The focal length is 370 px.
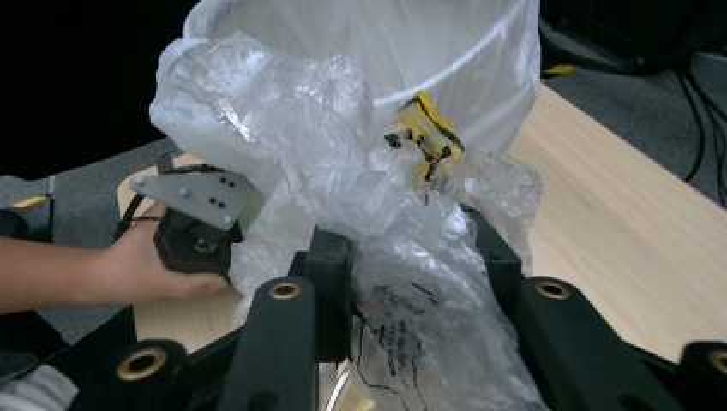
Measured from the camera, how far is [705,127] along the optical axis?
4.272ft

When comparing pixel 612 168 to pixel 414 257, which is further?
pixel 612 168

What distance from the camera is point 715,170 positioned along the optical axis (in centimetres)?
119.7

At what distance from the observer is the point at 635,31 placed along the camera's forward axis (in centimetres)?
138.9

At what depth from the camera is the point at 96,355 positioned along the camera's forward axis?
429 millimetres

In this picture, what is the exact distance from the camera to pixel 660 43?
1.356 metres

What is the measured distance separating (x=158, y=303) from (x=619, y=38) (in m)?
1.778

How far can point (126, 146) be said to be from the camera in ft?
4.148

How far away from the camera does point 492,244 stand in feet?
0.273

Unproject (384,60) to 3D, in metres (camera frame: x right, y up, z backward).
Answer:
(0.022, 0.142, -0.366)

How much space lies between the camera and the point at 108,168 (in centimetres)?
139.5

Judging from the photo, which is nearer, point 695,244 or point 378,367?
point 378,367

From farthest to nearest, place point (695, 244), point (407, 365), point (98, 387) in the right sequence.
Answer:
point (695, 244)
point (407, 365)
point (98, 387)

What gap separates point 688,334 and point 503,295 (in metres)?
0.371

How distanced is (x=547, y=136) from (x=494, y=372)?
483 mm

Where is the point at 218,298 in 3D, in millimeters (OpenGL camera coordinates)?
(-148, -96, -380)

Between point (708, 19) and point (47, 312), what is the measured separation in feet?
7.649
